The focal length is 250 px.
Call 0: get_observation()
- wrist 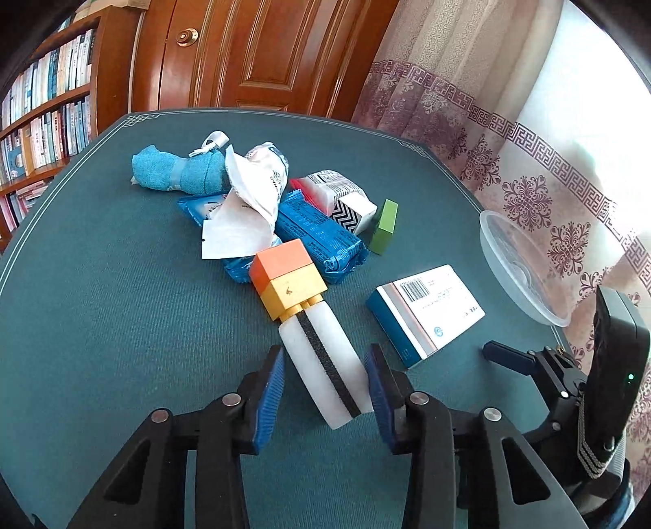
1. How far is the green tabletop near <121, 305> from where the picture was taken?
about 132 mm
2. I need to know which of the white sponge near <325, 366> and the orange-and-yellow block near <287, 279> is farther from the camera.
the orange-and-yellow block
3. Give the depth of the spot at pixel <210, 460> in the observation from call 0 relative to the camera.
about 48 mm
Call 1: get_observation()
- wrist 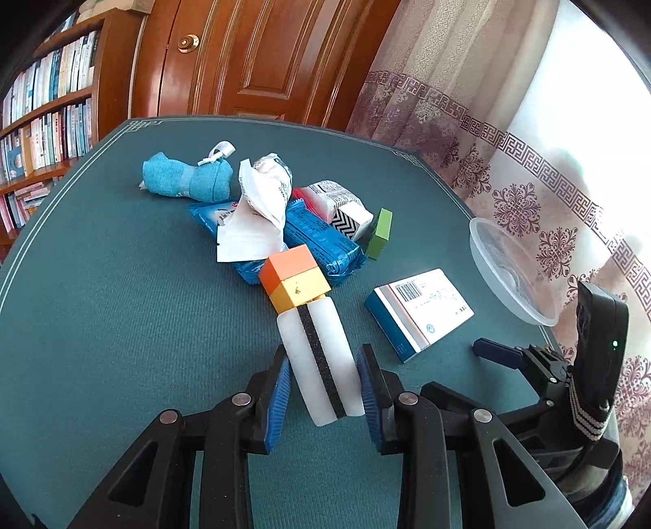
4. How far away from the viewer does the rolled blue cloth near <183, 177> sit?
about 207 mm
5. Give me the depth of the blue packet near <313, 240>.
about 207 mm
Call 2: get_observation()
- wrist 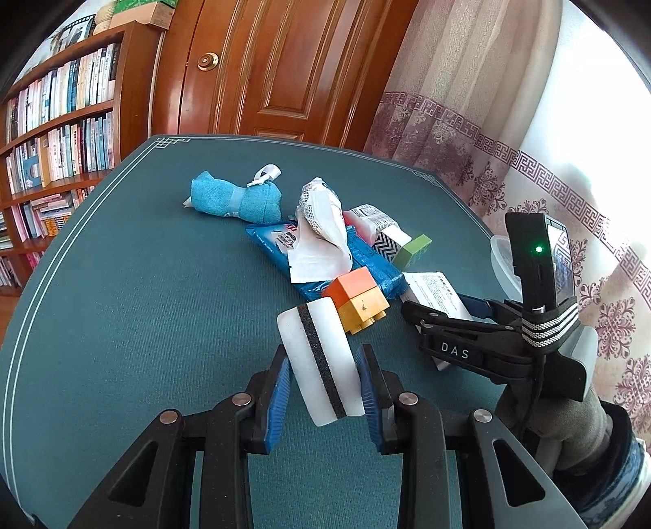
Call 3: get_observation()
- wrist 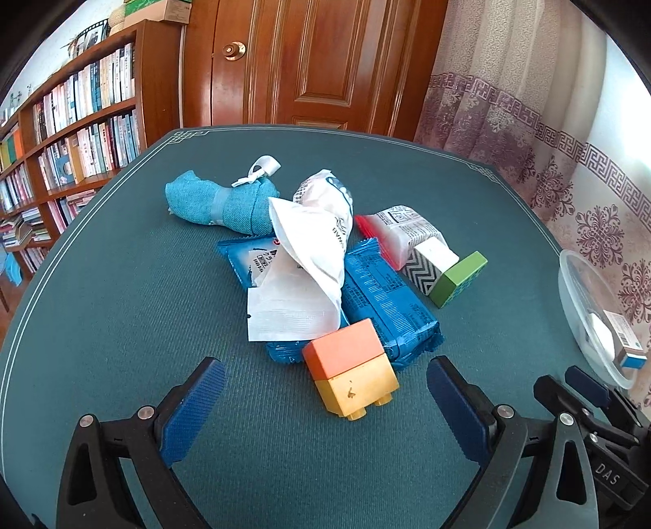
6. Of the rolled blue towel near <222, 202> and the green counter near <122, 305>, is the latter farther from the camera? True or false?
false
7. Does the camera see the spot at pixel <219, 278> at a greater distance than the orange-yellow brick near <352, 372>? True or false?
true
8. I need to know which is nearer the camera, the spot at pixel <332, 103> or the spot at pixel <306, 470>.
the spot at pixel <306, 470>
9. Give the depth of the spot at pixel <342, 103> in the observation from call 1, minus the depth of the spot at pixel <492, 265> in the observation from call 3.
533 mm
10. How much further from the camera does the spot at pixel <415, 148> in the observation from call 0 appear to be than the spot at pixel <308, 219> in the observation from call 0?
about 333 mm
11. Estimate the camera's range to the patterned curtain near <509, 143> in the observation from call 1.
about 358 mm
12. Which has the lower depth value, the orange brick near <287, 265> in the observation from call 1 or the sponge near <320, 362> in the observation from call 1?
the sponge
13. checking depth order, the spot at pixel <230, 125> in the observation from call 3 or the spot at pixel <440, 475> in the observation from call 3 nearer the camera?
the spot at pixel <440, 475> in the observation from call 3
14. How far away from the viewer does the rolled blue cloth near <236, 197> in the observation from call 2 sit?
about 240 mm
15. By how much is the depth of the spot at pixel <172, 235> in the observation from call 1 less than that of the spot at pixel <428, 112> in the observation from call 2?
304 mm
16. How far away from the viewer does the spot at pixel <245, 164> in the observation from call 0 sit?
about 133 mm
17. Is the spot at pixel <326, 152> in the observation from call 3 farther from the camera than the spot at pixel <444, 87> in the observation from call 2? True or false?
false
